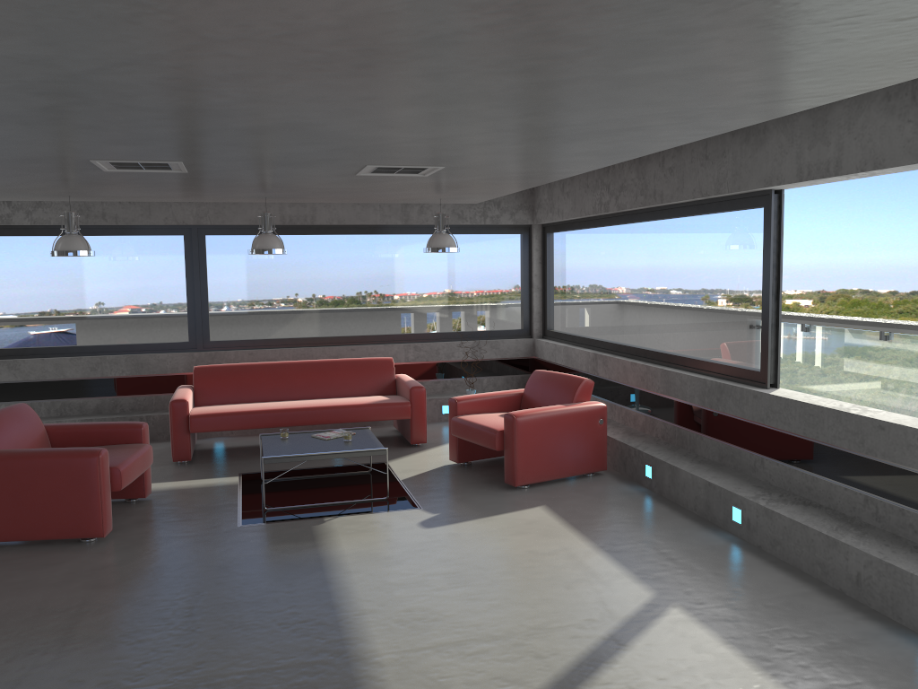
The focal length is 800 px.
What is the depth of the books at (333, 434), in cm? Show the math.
Opposite edges: (312, 434), (353, 435)
Real size ≈ 37.3 cm
Size in the image = √((353 - 312)² + (435 - 434)²) = 41 px
Distance from the camera = focal length × real size / size in the image = 800 × 37.3 / 41 = 727.8 cm
